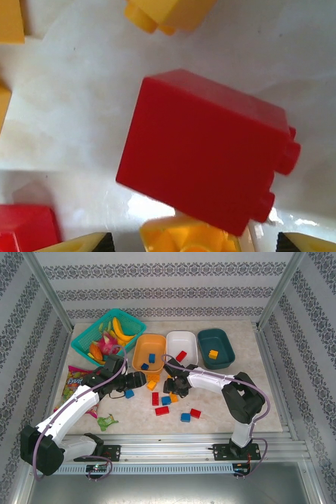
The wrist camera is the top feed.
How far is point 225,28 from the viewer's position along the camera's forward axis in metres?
0.095

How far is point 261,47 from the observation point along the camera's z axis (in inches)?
3.65

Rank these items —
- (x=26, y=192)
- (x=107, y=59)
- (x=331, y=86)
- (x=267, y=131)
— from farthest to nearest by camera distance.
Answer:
(x=26, y=192)
(x=107, y=59)
(x=331, y=86)
(x=267, y=131)

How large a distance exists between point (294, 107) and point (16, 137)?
0.114 meters

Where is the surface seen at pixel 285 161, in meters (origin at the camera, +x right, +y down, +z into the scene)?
(0.029, 0.009, 0.071)

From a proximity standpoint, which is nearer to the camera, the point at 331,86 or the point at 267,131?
the point at 267,131

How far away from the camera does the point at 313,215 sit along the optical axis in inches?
3.93

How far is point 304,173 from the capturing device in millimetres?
98

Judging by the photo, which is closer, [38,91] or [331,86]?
[331,86]

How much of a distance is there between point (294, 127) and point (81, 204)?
0.094m

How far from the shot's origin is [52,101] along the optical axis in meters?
0.123

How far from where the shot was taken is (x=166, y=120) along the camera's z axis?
75 millimetres

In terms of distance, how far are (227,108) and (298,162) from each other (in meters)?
0.044

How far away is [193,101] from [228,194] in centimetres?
2.6

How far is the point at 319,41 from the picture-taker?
8.7 centimetres

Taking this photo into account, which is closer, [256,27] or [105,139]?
[256,27]

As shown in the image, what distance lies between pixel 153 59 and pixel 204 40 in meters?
0.019

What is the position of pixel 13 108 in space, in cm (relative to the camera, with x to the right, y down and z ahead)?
(-6.5, -0.7, 13.0)

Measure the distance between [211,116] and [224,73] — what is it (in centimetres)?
3.2

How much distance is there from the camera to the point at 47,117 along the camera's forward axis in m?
0.126

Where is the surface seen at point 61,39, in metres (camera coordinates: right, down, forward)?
(-0.039, -0.032, 0.115)

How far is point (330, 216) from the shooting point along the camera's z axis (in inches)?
3.86

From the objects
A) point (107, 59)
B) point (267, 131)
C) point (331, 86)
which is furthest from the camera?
point (107, 59)
